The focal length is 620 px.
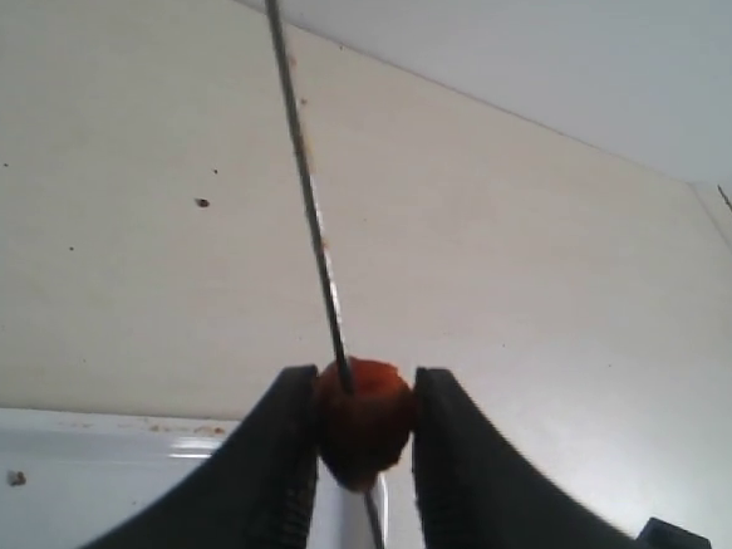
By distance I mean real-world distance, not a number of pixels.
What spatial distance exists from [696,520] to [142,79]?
0.468m

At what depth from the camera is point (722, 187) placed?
1.952 feet

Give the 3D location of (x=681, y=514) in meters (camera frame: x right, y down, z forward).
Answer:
(0.223, 0.169, 0.450)

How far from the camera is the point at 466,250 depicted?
1.238 feet

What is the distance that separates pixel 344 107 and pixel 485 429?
27.7 centimetres

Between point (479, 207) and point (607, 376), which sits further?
point (607, 376)

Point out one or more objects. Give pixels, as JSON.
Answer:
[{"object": "skewer", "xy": [308, 189]}]

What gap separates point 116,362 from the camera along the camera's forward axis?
24.2 centimetres

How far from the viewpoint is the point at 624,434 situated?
432 mm

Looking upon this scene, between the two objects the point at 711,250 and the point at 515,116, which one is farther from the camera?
the point at 711,250

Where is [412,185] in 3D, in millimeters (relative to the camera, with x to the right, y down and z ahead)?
(27, -53, 362)

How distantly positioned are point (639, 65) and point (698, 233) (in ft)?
0.808

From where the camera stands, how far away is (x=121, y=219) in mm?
254

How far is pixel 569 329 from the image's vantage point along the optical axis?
0.422 m

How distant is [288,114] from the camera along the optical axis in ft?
1.018

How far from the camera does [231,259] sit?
280mm

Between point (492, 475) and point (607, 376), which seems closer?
point (492, 475)

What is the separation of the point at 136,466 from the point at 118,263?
79 mm
